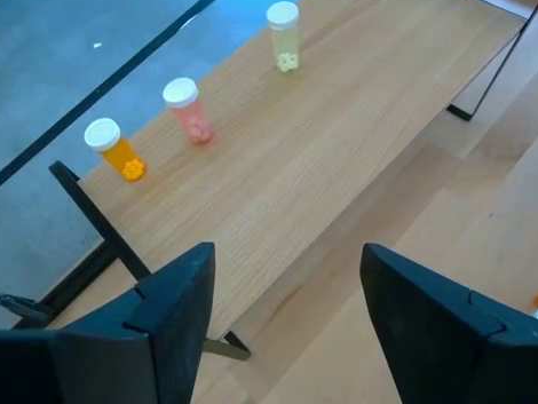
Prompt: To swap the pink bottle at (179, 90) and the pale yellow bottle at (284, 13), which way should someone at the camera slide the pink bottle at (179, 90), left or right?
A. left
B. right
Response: B

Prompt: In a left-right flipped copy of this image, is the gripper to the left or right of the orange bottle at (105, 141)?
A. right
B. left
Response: B

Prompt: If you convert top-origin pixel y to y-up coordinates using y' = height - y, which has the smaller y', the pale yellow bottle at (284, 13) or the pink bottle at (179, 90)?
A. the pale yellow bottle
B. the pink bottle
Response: B

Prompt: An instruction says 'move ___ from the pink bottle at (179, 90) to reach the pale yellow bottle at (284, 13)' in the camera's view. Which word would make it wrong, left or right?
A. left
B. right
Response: A

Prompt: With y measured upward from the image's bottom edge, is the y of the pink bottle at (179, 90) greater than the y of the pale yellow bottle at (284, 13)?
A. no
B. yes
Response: A

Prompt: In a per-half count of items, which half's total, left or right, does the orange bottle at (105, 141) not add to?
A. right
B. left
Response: A

